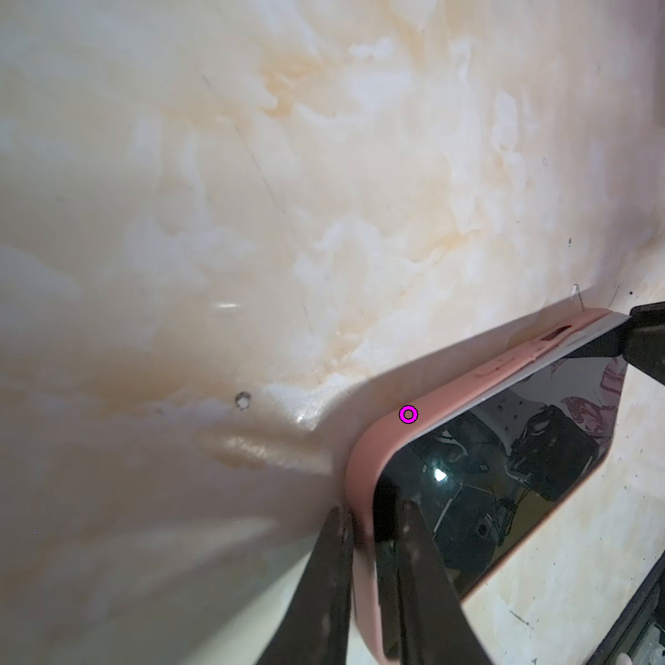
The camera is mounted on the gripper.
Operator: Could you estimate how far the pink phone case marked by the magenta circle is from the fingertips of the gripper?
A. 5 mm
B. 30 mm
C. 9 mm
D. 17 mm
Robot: B. 30 mm
